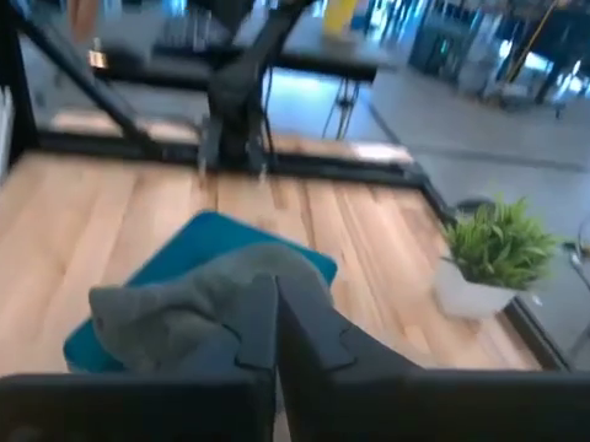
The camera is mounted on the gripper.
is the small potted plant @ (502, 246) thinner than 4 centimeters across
Nope
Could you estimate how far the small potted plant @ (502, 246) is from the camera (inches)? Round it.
17 inches
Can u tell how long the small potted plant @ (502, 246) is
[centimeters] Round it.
15 centimeters
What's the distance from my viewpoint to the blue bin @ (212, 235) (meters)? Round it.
0.49 meters
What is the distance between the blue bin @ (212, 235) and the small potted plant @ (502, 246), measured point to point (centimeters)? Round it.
33 centimeters
